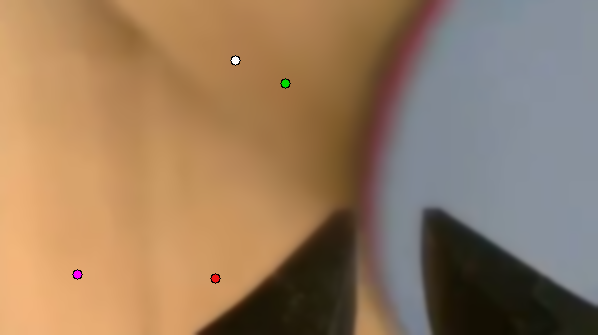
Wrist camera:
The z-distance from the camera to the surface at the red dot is 23.5 centimeters.
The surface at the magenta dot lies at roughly 22.0 centimeters from the camera.
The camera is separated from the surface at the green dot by 17.8 centimeters.
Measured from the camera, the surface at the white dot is 17.2 centimeters away.
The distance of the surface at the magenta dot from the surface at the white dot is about 11.3 centimeters.
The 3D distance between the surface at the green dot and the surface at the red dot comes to 10.1 centimeters.
